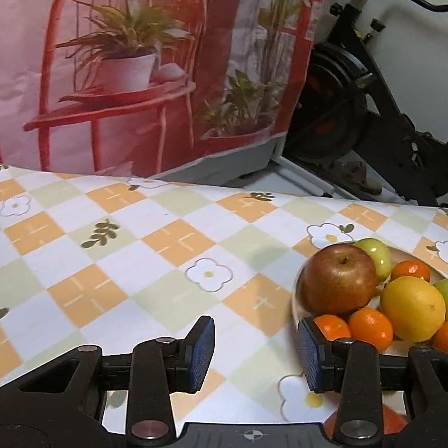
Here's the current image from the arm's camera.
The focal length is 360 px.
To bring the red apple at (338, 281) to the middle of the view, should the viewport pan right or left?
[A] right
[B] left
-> A
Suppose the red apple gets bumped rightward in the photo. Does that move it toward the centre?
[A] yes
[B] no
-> B
